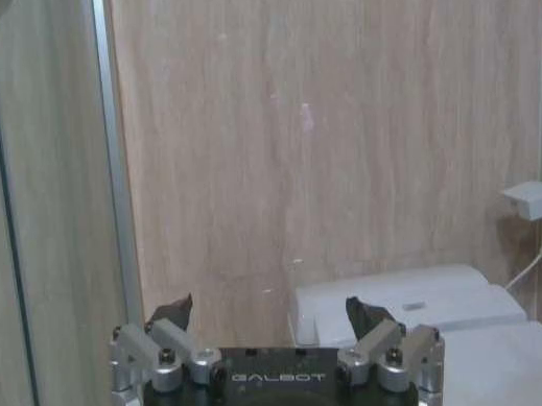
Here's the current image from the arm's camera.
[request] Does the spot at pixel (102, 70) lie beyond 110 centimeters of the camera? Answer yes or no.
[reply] No
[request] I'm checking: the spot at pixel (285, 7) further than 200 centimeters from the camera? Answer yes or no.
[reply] No
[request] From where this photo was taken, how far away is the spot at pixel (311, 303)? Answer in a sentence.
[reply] The range from the camera to the spot at pixel (311, 303) is 73.7 centimeters.
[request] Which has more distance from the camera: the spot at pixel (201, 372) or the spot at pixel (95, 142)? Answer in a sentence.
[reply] Of the two, the spot at pixel (95, 142) and the spot at pixel (201, 372), the farther is the spot at pixel (95, 142).
